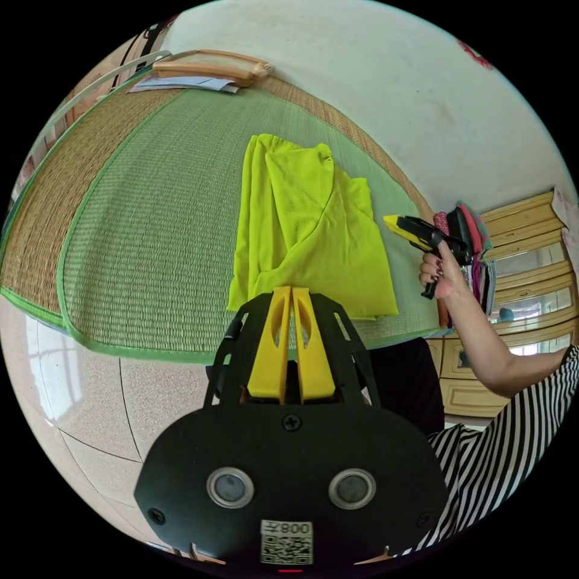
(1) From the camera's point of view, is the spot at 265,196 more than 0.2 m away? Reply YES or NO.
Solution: YES
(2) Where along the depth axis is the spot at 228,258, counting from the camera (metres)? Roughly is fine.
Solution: roughly 0.29 m
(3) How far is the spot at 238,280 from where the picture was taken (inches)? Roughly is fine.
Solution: roughly 11 in
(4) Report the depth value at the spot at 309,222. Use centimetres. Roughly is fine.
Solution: roughly 34 cm
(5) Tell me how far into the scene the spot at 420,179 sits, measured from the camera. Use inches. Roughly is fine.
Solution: roughly 45 in
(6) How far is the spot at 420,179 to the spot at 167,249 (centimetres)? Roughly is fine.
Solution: roughly 200 cm
